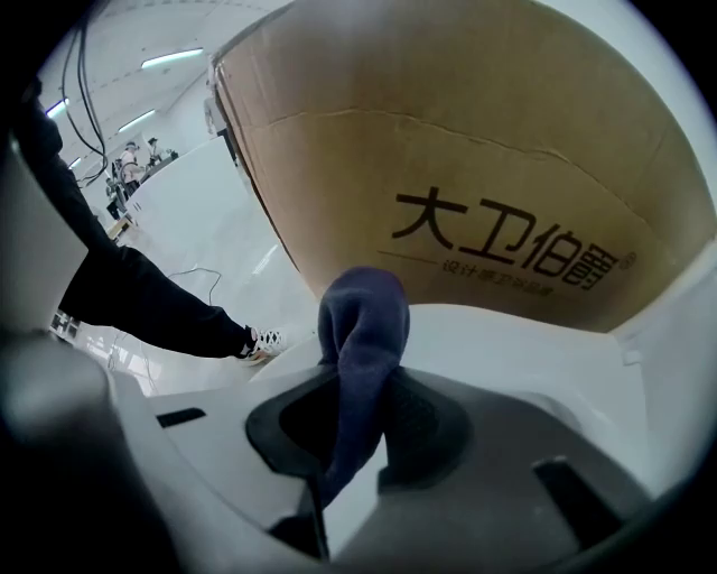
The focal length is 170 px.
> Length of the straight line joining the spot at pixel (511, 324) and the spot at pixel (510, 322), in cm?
0.2
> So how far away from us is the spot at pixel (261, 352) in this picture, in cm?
41.5
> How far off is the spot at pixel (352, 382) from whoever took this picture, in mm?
85
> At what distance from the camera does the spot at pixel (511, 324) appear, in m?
0.117
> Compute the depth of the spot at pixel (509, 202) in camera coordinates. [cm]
13.6
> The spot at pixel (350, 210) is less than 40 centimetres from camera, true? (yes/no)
yes
